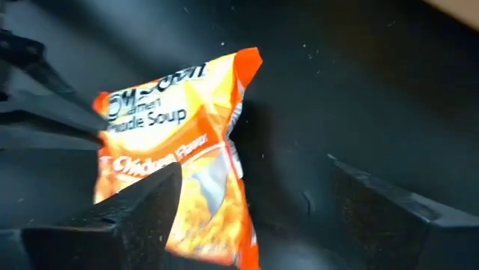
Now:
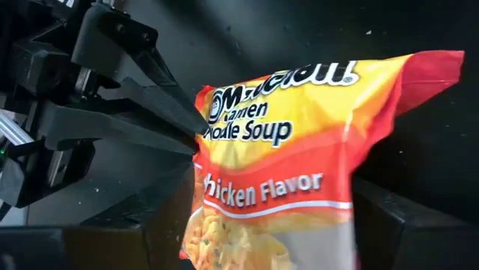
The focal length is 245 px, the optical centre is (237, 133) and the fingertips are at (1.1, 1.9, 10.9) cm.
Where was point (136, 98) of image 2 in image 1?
[30, 108]
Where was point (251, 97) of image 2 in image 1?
[147, 96]
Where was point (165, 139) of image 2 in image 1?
[69, 140]
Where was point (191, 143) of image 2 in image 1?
[95, 140]
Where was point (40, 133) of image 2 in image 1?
out of view
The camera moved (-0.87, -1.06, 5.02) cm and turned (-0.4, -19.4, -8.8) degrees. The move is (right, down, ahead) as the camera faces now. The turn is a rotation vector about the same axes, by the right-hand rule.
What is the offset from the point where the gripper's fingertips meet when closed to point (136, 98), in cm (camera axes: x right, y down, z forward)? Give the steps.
Match in image 1: (30, 108)
Lens distortion: small, but there's too little parallax to triangulate reliably
Depth ≈ 13.8 cm
Right of the camera = (x − centre x) × depth ÷ focal length = (136 − 237) × 13.8 ÷ 245 = -5.7 cm
Down from the camera = (y − centre y) × depth ÷ focal length = (98 − 133) × 13.8 ÷ 245 = -2.0 cm
Offset = (right, down, depth) − fingertips = (-5.7, -2.0, 13.8) − (1.1, 1.9, 10.9) = (-6.8, -3.9, 2.9) cm
Between the fingers? no
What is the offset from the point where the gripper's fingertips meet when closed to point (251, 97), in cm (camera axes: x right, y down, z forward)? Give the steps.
Match in image 1: (147, 96)
Lens distortion: small, but there's too little parallax to triangulate reliably
Depth ≈ 11.6 cm
Right of the camera = (x − centre x) × depth ÷ focal length = (251 − 237) × 11.6 ÷ 245 = 0.7 cm
Down from the camera = (y − centre y) × depth ÷ focal length = (97 − 133) × 11.6 ÷ 245 = -1.7 cm
Offset = (right, down, depth) − fingertips = (0.7, -1.7, 11.6) − (1.1, 1.9, 10.9) = (-0.4, -3.6, 0.7) cm
Between the fingers? no
